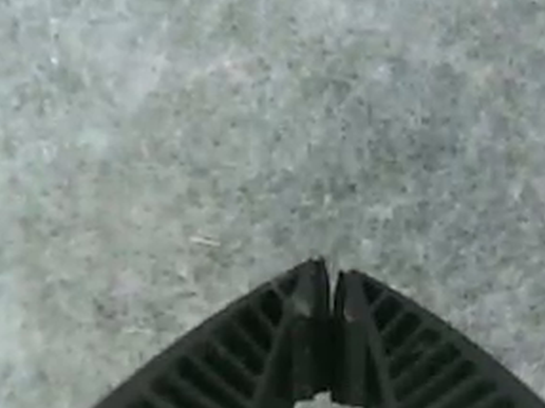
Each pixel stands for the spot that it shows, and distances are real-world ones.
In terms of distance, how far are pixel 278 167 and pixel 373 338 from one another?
0.040 meters

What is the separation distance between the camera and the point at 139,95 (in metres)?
0.143

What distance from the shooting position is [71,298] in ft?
0.478

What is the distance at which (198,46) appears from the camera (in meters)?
0.143

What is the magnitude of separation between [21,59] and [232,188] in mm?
39

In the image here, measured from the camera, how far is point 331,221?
145mm

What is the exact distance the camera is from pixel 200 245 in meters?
0.145

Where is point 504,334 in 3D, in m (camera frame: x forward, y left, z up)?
(0.148, -0.040, -0.023)

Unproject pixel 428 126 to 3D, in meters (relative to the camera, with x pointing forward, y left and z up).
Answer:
(0.144, -0.026, 0.013)

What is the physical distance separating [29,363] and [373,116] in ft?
0.224

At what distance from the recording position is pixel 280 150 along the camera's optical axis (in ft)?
0.473

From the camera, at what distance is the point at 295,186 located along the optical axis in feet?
0.475

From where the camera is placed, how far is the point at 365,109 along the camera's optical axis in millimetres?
144

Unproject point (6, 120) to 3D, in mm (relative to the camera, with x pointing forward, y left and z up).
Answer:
(144, 42, 14)

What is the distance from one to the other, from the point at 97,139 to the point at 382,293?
5.4 cm

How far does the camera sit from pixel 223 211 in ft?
0.475

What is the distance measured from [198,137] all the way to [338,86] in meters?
0.025
